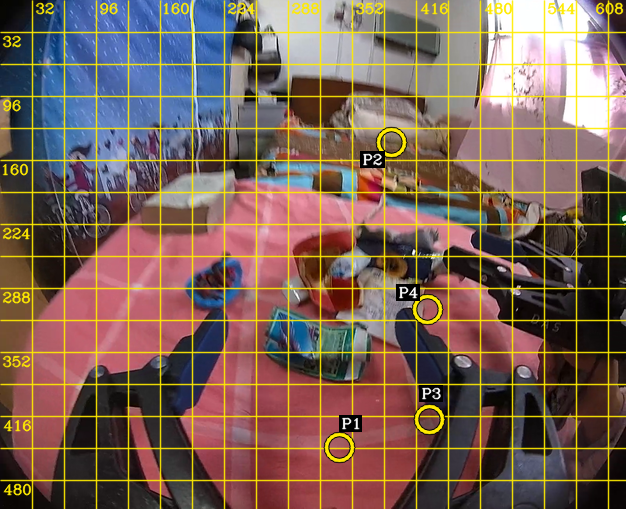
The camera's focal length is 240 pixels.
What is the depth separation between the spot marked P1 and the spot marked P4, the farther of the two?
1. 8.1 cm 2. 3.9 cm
1
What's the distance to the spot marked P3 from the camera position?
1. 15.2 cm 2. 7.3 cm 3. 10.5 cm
3
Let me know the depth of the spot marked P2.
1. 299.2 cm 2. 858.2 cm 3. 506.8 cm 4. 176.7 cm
4
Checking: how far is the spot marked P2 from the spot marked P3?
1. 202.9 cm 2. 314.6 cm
1
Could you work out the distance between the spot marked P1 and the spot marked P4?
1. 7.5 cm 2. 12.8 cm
2
